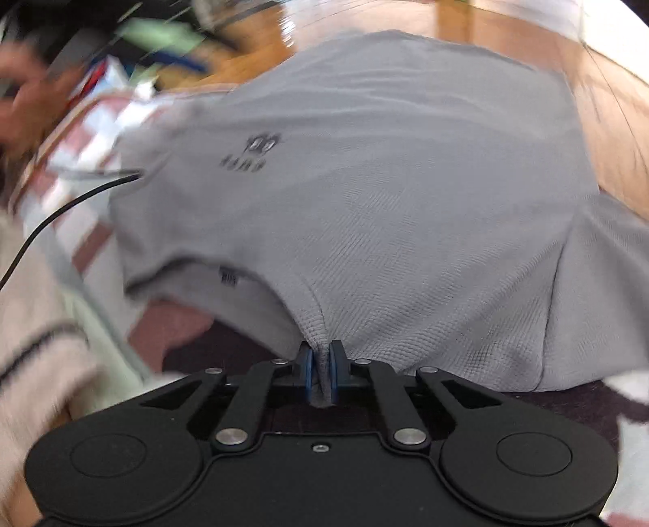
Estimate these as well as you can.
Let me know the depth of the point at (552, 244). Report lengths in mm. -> Approximately 173 millimeters.
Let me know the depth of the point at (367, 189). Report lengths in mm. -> Approximately 208 millimeters.
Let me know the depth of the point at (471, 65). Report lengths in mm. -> Approximately 365 millimeters.
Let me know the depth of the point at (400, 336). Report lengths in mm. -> Approximately 146 millimeters.
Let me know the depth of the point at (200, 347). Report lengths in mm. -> Approximately 201 millimeters.
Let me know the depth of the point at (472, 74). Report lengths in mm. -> Approximately 346 millimeters.
